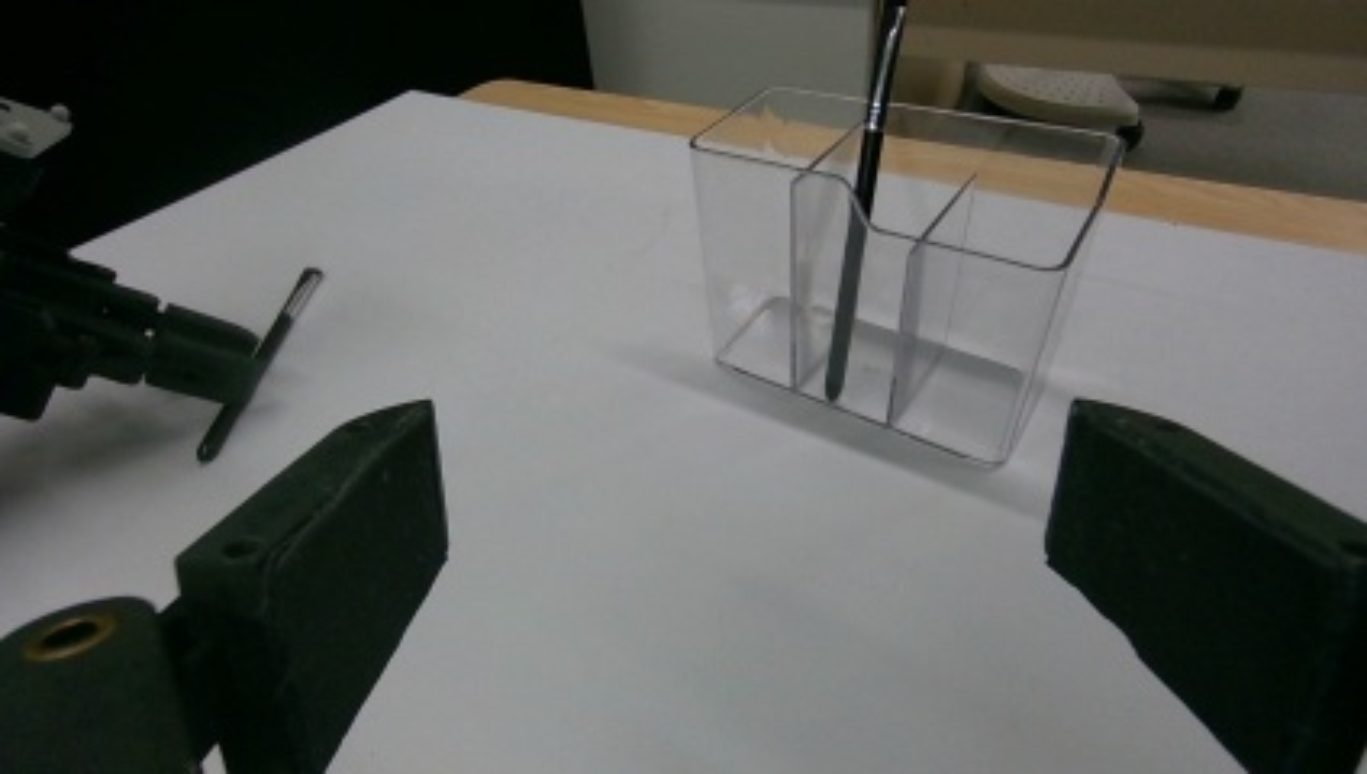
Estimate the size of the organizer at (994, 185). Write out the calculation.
True size ≈ 12.6 cm
Opposite edges: (695, 180), (1064, 306)
Size in pixels = √((1064 − 695)² + (306 − 180)²) = 390 px
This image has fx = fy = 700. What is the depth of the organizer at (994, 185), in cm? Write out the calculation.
Distance = focal length × true size ÷ size in pixels = 700 × 12.6 ÷ 390 = 22.6 cm
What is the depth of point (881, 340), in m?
0.244
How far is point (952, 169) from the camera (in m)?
0.254
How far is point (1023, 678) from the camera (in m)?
0.196
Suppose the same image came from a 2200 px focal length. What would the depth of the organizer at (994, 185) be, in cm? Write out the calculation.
Distance = focal length × true size ÷ size in pixels = 2200 × 12.6 ÷ 390 = 71.1 cm
